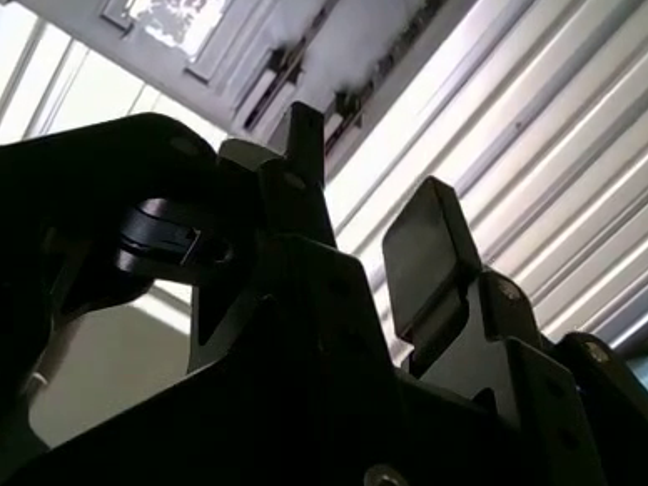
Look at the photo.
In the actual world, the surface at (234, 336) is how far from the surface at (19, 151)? 4 cm.
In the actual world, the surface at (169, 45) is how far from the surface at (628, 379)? 25 cm.
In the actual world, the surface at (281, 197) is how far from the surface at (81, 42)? 24 cm.
